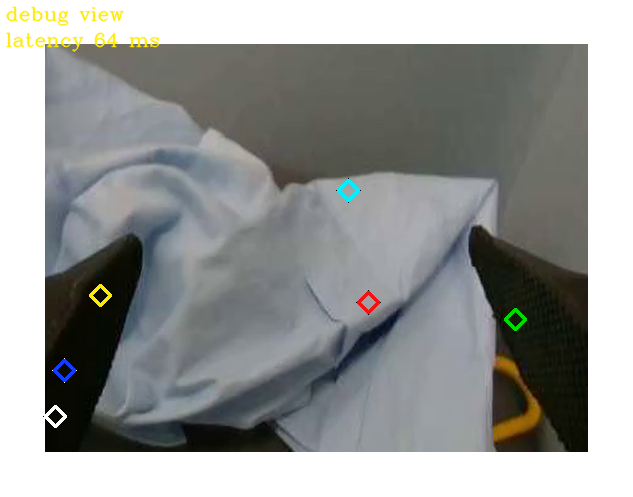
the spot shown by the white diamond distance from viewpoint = 7.4cm.
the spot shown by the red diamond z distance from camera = 34.2cm.
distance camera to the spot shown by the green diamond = 10.7cm.
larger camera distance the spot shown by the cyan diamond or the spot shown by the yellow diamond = The spot shown by the cyan diamond.
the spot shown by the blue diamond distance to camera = 7.6cm.
